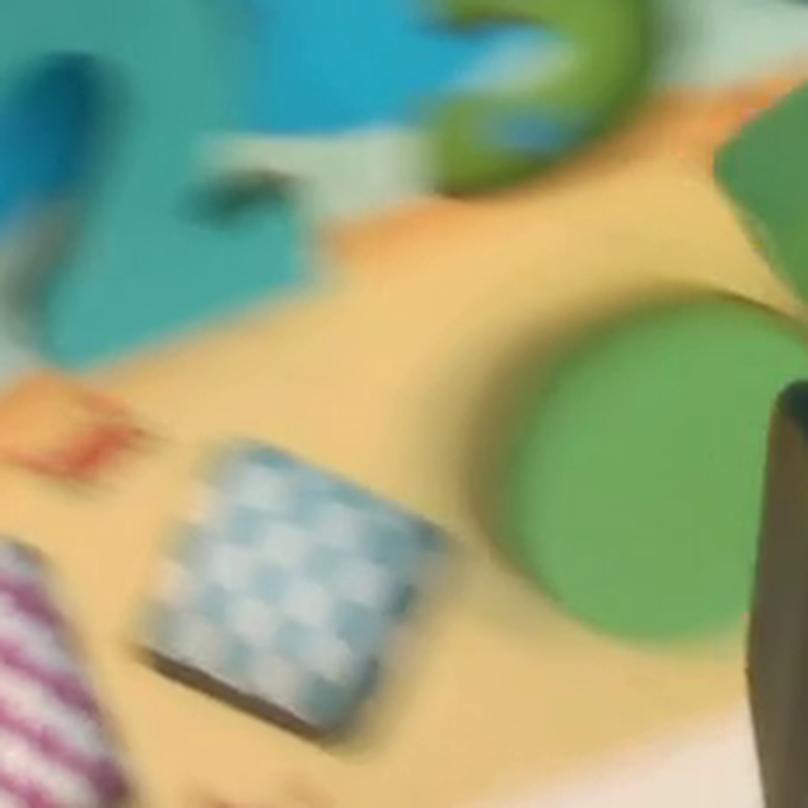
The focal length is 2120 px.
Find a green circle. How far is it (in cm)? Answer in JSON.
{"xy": [620, 470], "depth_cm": 21.5}
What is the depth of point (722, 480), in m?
0.215
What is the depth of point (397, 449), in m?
0.218
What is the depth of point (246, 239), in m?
0.205
